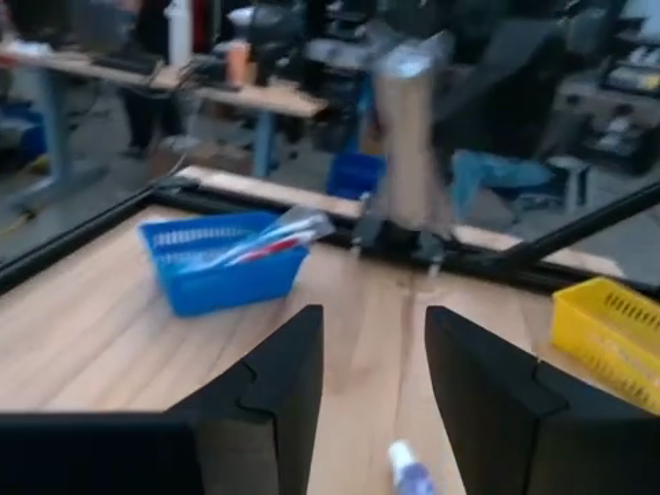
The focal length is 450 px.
The yellow tray near column 645, row 362 sideways from the fingers: how far?
1: 28.4 cm to the right
2: 28.4 cm to the left
Answer: 1
